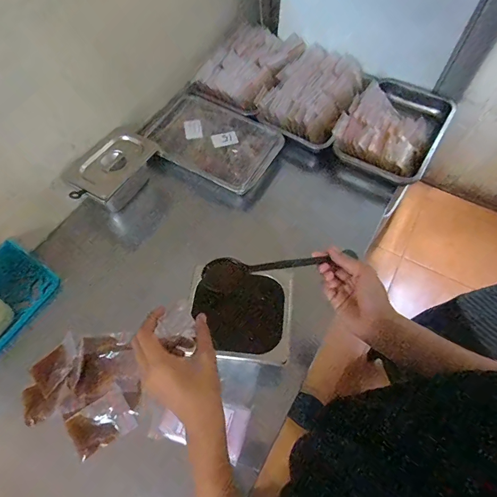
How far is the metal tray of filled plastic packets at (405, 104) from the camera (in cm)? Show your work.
Edges: (342, 113), (434, 152)
Real size ~ 24.4 cm
Size in the image = sqrt((434 - 342)**2 + (152 - 113)**2) = 100 px
Focal length ~ 360 px
Distance from the camera = focal length * real size / size in the image = 360 * 24.4 / 100 = 87.8 cm
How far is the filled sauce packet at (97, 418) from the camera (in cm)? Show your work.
Edges: (68, 434), (141, 391)
Real size ~ 13.6 cm
Size in the image = sqrt((141 - 68)**2 + (434 - 391)**2) = 85 px
Distance from the camera = focal length * real size / size in the image = 360 * 13.6 / 85 = 57.6 cm
